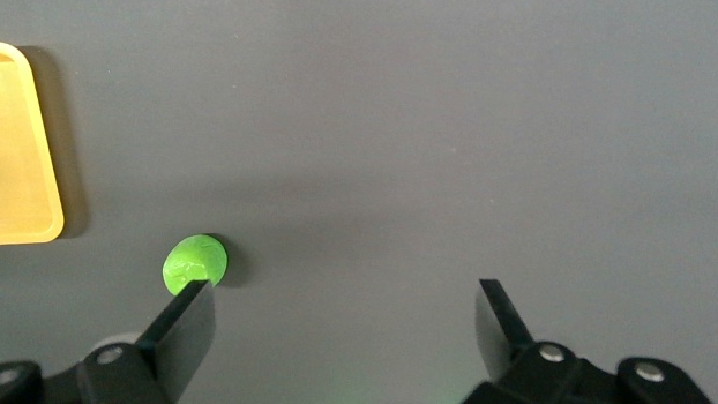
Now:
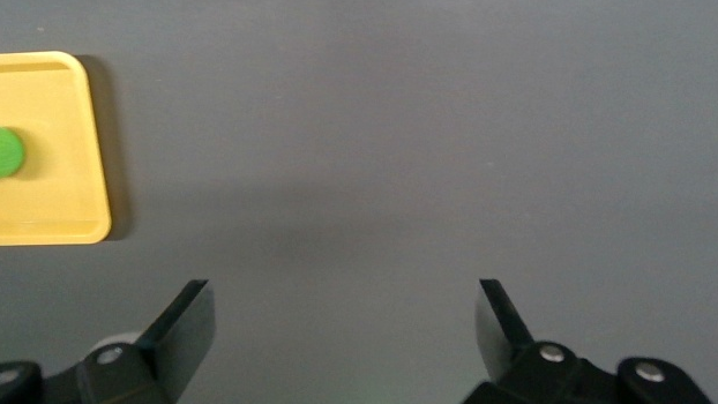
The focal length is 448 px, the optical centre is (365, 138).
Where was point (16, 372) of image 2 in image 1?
on the gripper
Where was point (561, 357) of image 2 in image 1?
on the gripper
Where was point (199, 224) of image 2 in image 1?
[157, 219]
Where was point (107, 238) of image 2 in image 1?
[62, 236]
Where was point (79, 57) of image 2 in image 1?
[22, 48]
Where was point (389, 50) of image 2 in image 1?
[346, 35]
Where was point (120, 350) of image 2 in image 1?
on the gripper
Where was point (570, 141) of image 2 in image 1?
[533, 125]
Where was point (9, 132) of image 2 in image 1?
out of view
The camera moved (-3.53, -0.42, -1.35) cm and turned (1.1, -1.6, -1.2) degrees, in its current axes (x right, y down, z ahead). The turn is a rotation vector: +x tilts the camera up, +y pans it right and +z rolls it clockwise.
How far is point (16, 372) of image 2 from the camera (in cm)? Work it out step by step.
In image 1: it moves with the camera, so can't triangulate
Depth by eye ≈ 10.1 cm
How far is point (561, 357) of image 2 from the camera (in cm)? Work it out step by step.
In image 1: it moves with the camera, so can't triangulate
Depth by eye ≈ 10.2 cm
